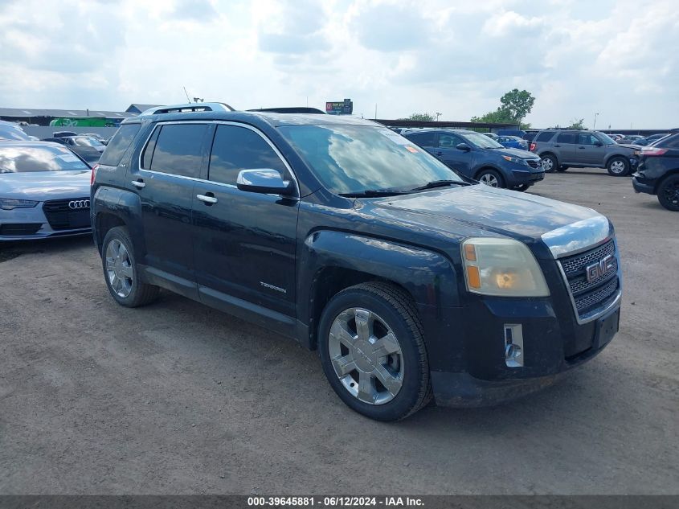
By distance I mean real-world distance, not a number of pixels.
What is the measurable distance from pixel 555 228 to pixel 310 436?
1.92m

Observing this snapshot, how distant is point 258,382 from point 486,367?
1.75 meters

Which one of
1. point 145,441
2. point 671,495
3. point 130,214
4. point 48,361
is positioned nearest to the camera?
point 671,495

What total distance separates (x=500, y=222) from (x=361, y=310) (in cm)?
99

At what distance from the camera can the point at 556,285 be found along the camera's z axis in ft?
10.3

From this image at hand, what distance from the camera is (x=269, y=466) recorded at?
122 inches

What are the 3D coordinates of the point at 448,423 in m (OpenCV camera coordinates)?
(0.68, 1.05, 3.52)

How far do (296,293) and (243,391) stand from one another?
2.62ft

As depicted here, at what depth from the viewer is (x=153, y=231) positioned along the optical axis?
16.6 feet

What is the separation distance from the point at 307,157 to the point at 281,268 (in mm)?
812

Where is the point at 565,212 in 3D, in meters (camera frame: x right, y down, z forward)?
(1.50, -0.28, 3.77)

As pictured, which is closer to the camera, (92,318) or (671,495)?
(671,495)

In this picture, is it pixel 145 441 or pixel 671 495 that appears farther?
pixel 145 441

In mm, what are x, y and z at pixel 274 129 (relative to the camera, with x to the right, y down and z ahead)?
(-483, -925, 4199)

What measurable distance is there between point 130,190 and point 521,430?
156 inches

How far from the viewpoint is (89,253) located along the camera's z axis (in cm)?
820

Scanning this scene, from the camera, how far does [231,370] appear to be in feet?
14.1

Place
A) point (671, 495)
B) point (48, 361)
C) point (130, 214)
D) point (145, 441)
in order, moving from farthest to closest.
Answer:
1. point (130, 214)
2. point (48, 361)
3. point (145, 441)
4. point (671, 495)

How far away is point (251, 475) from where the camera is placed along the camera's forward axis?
301 centimetres

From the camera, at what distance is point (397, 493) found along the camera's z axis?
286 cm

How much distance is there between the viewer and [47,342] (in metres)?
4.84

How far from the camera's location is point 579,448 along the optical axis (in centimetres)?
321
